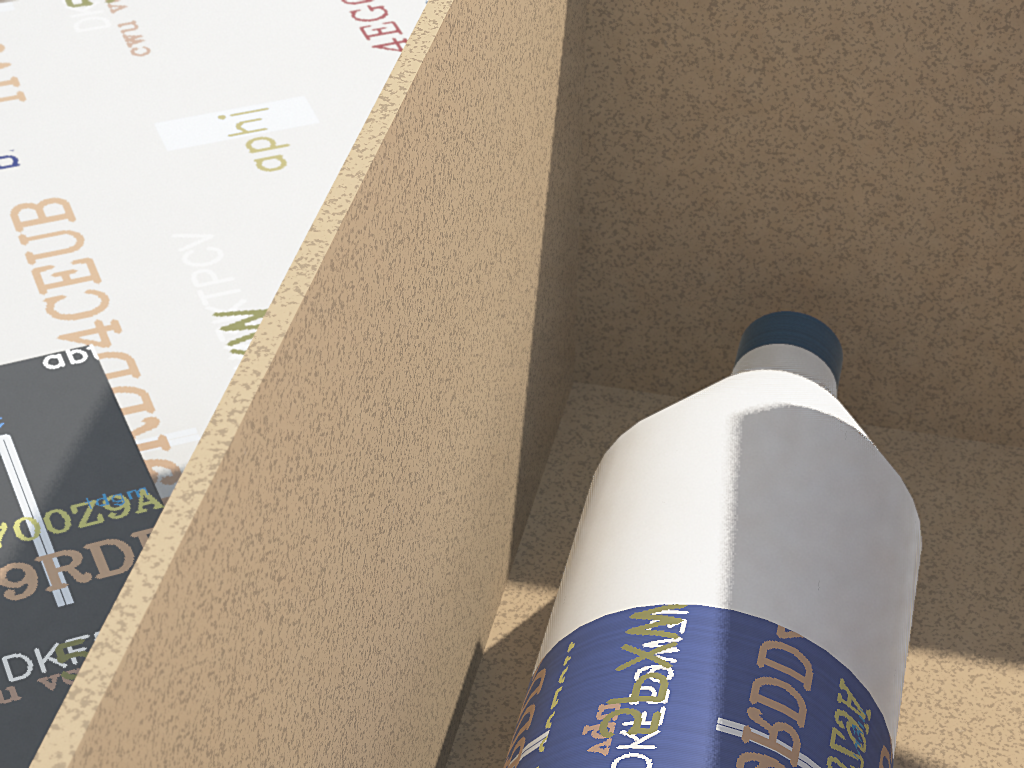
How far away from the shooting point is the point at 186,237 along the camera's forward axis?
0.80 m

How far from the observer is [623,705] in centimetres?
51.1

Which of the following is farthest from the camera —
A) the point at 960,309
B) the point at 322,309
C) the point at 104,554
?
the point at 960,309

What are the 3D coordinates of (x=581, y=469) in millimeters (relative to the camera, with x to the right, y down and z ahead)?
(21, 26, 705)

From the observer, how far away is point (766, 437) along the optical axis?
0.58 meters

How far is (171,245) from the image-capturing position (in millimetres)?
800

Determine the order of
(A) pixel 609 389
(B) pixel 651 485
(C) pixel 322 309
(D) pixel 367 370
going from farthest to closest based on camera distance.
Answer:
(A) pixel 609 389 > (B) pixel 651 485 > (D) pixel 367 370 > (C) pixel 322 309

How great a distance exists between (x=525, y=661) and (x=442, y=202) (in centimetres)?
17.9

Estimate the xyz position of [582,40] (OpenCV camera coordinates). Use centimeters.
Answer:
(2.0, -9.6, 65.7)

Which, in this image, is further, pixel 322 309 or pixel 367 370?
pixel 367 370

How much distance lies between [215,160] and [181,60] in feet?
0.24

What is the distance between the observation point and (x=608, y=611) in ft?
1.77

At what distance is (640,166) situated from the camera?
684 millimetres

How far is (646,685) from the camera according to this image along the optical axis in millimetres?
514

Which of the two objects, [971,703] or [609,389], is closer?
[971,703]

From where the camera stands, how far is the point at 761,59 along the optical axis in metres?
0.65

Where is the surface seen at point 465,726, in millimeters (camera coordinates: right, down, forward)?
(-12, 90, 622)

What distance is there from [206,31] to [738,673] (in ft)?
1.56

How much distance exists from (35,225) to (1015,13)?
35.0cm

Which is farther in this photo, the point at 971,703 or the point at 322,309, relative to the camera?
the point at 971,703

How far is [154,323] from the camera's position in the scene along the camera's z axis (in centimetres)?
76.5

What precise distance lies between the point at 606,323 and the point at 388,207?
0.27 m

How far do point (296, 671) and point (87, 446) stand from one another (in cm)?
23.6
